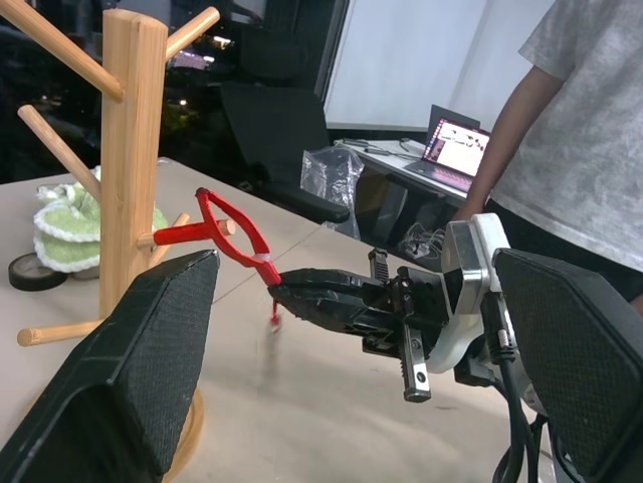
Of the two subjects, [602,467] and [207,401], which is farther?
[207,401]

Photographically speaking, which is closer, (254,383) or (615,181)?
(254,383)

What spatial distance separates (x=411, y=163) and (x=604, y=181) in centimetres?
98.2

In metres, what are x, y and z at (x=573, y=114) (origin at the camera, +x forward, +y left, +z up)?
(0.753, -0.484, 0.247)

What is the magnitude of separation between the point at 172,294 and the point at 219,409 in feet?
0.987

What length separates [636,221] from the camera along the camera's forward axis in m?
0.730

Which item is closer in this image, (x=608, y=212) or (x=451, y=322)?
(x=451, y=322)

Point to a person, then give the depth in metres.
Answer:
(574, 110), 0.752 metres

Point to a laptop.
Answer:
[458,151]

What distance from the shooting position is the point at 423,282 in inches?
9.54

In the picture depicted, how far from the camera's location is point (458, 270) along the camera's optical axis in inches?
8.32

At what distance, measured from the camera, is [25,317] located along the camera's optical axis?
37.2 cm

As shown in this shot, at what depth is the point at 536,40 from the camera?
79.8 centimetres

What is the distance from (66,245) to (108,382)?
1.406 feet

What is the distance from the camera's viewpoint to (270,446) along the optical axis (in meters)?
0.319

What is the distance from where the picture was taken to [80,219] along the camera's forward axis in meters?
0.429

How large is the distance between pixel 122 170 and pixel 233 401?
0.744 feet

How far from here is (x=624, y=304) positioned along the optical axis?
68 millimetres

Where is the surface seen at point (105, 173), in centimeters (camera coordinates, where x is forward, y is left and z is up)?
(22.0, 12.1, 3.9)
